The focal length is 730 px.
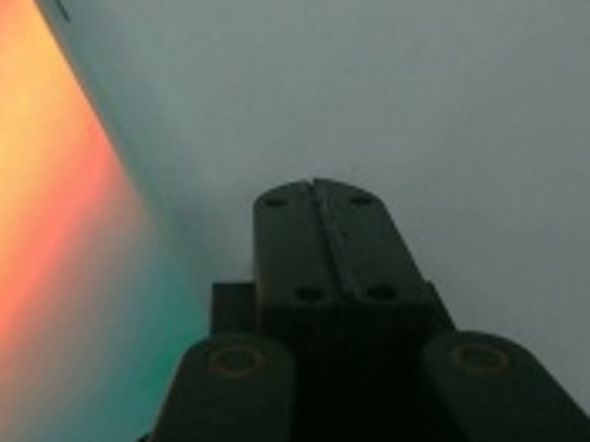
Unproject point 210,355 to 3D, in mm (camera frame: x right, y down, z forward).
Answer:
(-8, 13, 71)

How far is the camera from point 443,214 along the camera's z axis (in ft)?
0.381

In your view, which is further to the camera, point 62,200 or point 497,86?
point 497,86

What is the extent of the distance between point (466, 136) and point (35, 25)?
0.069 m

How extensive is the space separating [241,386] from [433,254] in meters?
0.057

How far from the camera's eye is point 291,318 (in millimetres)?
75

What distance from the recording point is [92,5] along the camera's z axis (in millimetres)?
111

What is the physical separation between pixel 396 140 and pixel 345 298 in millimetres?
47

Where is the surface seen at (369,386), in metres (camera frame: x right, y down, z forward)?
(0.008, 0.017, 0.077)

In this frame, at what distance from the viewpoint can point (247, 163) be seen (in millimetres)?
113

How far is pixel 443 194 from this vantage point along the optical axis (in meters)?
0.116

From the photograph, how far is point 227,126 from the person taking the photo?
0.113 metres

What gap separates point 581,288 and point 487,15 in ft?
0.151

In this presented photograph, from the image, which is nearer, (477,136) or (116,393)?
(116,393)

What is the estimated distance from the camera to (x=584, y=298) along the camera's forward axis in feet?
0.387

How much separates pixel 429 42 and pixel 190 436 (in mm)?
79

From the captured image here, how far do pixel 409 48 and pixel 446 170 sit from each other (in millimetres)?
20

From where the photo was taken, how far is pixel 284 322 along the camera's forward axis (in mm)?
75

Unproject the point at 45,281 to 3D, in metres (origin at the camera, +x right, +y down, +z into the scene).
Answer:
(-0.030, 0.007, 0.088)

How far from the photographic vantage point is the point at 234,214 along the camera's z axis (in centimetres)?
11.0

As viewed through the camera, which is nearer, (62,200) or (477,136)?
(62,200)
